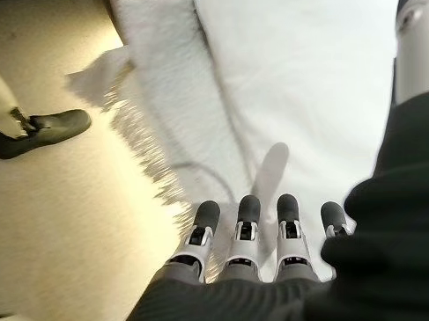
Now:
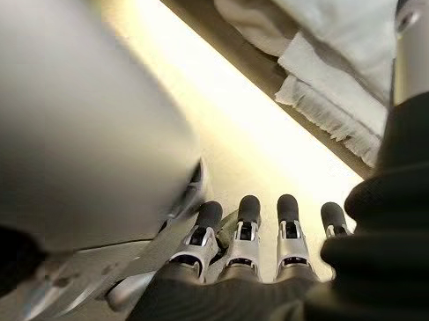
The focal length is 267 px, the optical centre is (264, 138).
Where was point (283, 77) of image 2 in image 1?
hidden
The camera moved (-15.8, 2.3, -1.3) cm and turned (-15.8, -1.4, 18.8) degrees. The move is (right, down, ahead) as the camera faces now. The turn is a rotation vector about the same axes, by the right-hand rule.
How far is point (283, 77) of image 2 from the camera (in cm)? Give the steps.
Same point in image 1: hidden, so can't triangulate
Depth ≈ 41.5 cm
